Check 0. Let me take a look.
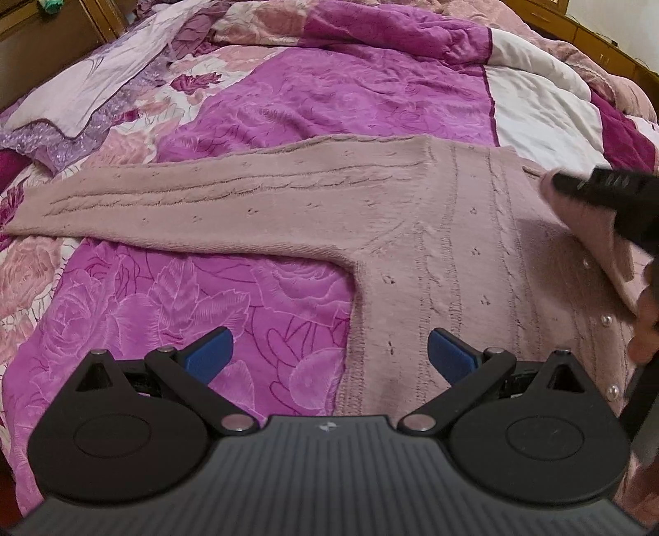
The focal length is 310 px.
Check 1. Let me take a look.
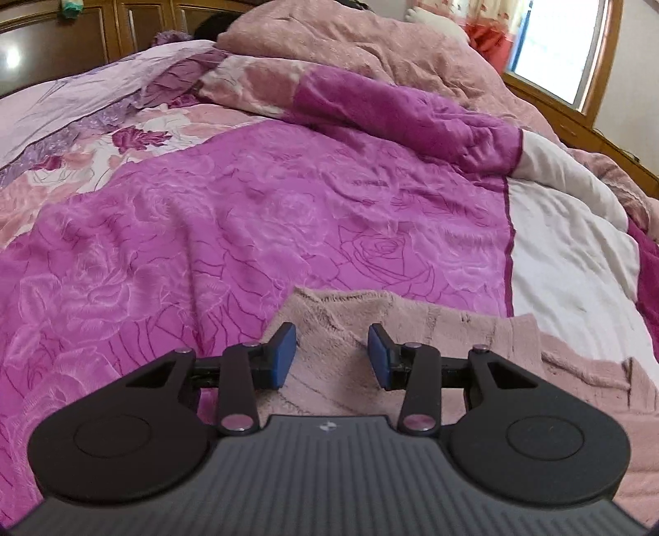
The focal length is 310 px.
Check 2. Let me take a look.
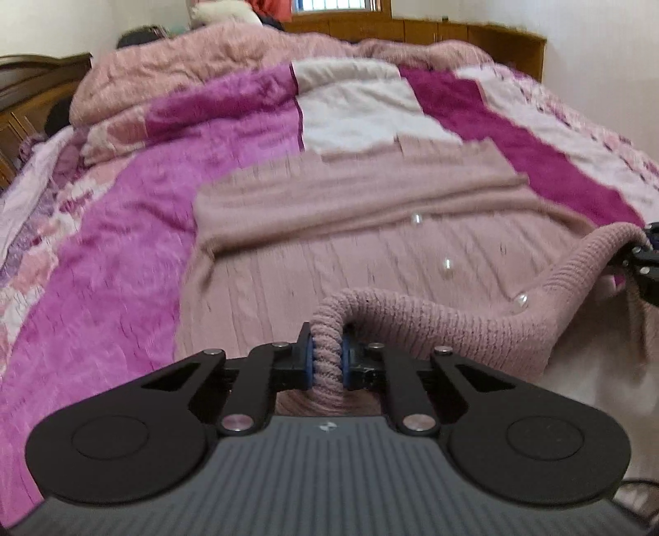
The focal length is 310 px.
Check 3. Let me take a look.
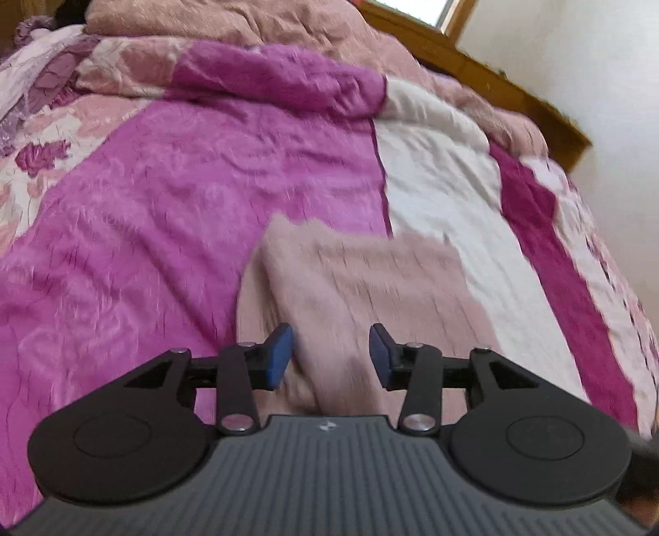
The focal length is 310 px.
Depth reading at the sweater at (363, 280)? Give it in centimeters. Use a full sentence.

The distance between the camera and the sweater at (363, 280) comes out to 24.0 centimetres.

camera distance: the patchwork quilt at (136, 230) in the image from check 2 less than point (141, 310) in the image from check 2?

No

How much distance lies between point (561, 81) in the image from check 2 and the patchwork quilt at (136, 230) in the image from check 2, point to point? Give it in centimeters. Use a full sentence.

The estimated distance from the patchwork quilt at (136, 230) in the image from check 2 to point (561, 81) in the image from check 2 is 239.3 centimetres.

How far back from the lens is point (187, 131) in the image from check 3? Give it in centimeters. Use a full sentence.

The depth at point (187, 131) in the image from check 3 is 38.6 centimetres.

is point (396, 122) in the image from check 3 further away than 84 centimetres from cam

No

